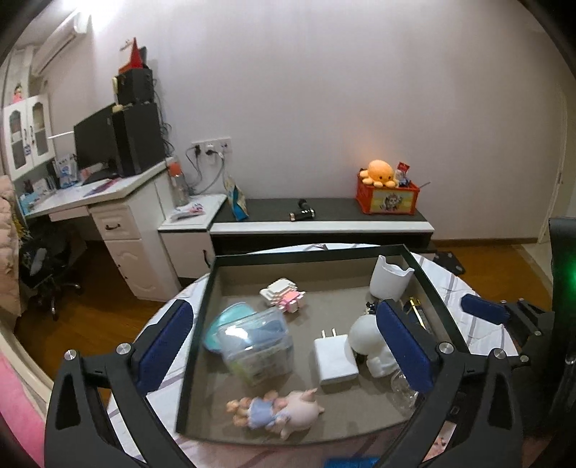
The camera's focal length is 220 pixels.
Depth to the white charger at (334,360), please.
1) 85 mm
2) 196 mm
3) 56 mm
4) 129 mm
2
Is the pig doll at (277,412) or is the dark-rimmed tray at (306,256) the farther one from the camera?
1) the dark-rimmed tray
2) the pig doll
1
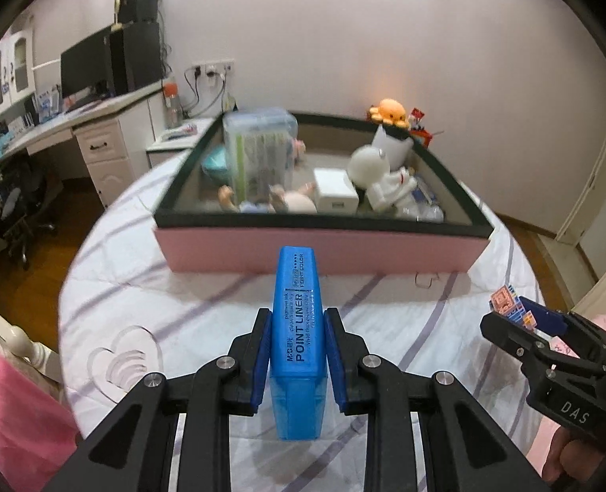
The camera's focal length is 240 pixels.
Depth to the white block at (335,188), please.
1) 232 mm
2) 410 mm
1
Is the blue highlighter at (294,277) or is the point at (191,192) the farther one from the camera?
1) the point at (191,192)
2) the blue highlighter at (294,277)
1
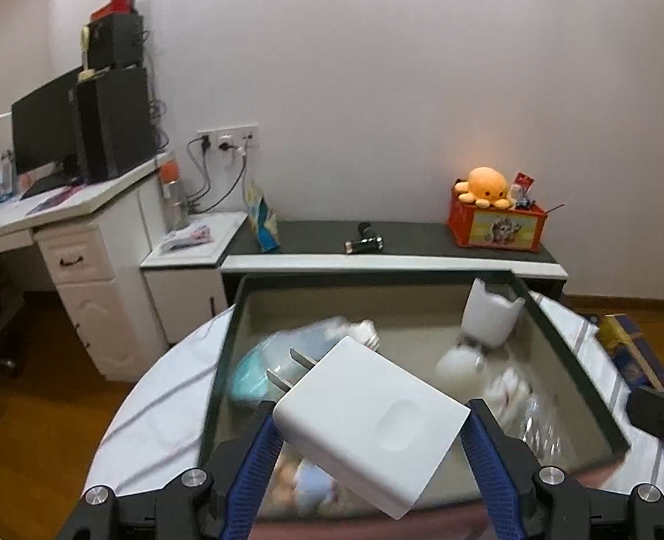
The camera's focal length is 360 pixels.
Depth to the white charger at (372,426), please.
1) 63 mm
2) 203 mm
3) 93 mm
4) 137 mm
3
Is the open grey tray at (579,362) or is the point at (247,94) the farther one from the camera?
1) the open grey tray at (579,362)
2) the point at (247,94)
2
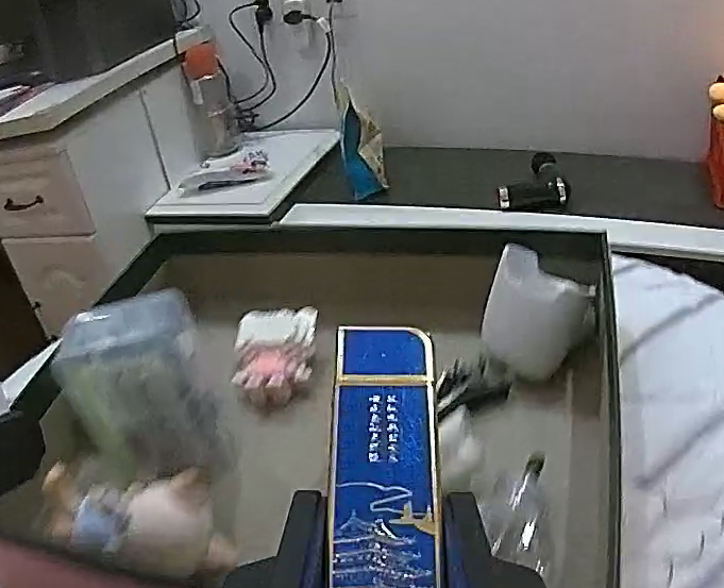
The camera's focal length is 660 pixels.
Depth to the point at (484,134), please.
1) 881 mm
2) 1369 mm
2
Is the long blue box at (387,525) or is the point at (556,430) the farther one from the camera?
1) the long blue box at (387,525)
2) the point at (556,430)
2
